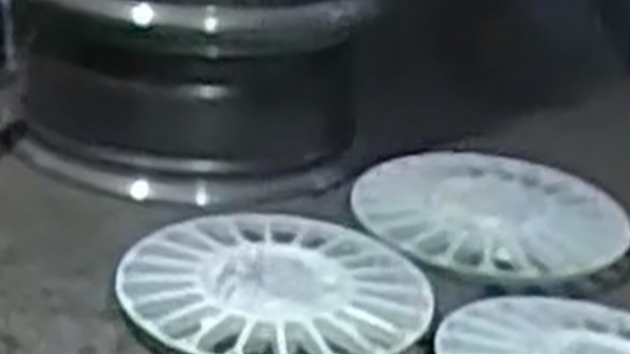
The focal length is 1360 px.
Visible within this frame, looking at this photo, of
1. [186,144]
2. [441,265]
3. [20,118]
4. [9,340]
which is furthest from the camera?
[20,118]

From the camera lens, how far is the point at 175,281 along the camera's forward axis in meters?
1.411

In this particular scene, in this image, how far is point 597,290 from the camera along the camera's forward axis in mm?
1577

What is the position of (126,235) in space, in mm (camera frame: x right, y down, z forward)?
(-224, 70, 1605)

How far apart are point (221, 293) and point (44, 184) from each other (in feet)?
1.371

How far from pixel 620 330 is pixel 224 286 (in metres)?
0.393

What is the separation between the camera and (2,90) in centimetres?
195.8

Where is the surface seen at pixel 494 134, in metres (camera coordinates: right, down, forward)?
(0.261, -0.063, 2.036)

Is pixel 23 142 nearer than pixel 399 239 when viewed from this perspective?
No

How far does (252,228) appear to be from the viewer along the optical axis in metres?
1.579

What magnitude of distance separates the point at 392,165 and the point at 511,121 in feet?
1.218

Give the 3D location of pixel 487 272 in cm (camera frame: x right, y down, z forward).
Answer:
(18.7, 10.5, 151.8)

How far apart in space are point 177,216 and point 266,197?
0.660ft

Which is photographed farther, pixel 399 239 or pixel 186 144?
pixel 186 144

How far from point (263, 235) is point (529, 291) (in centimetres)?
29.8

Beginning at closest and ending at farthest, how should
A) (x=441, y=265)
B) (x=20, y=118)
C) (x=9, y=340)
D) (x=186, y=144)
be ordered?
(x=9, y=340) → (x=441, y=265) → (x=186, y=144) → (x=20, y=118)

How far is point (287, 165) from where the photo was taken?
5.647ft

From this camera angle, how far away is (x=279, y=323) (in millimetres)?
1290

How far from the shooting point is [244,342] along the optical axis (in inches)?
50.27

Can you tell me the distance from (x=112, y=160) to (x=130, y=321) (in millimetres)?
518

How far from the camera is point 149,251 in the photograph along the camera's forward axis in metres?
1.458

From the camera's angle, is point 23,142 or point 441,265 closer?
point 441,265

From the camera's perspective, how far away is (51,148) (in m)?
1.809
